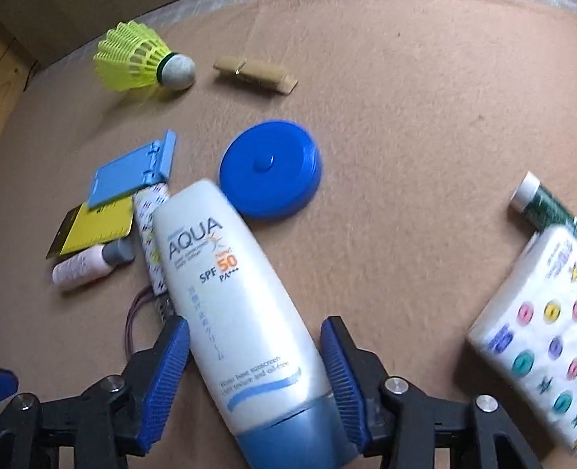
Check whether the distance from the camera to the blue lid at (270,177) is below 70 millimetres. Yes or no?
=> No.
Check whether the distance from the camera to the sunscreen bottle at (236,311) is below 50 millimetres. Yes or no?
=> No.
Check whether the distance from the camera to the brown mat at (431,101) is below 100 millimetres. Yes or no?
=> No.
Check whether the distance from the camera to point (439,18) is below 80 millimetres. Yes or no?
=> No.
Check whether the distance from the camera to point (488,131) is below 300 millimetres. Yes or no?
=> Yes.
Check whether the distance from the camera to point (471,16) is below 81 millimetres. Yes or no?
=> No.
